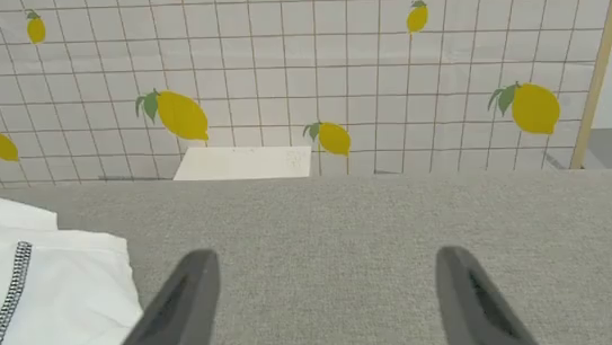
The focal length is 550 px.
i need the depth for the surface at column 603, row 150 1140 millimetres
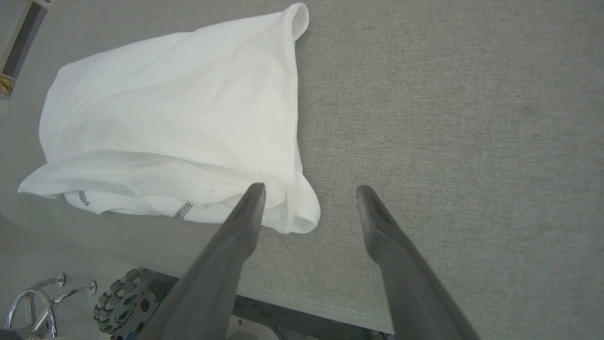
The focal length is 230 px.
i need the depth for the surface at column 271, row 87 174 millimetres
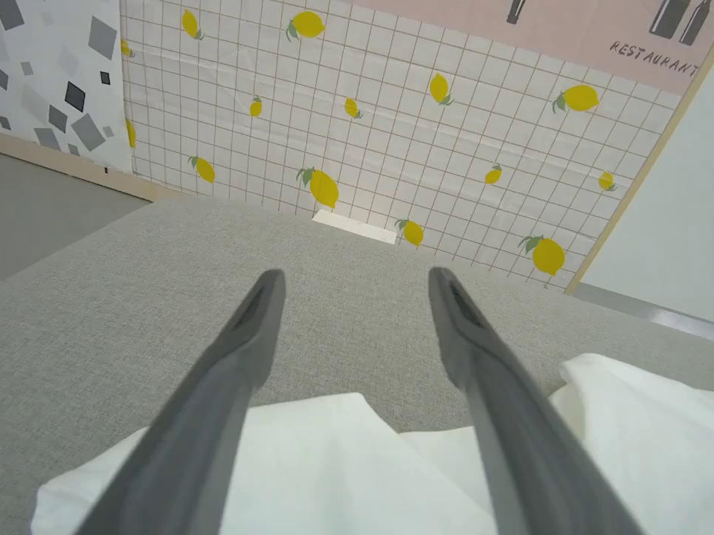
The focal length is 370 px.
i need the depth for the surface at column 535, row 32 688 millimetres
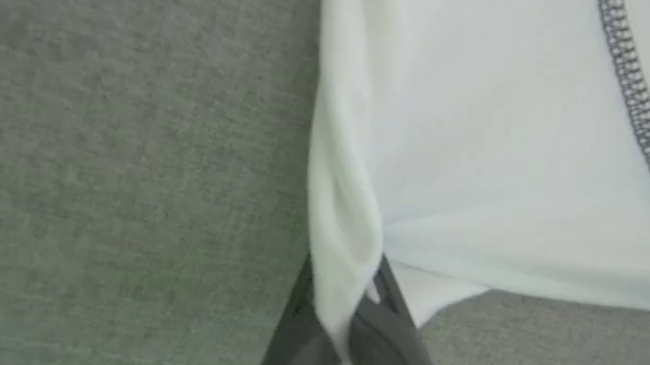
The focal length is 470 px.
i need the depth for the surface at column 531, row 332 174 millimetres
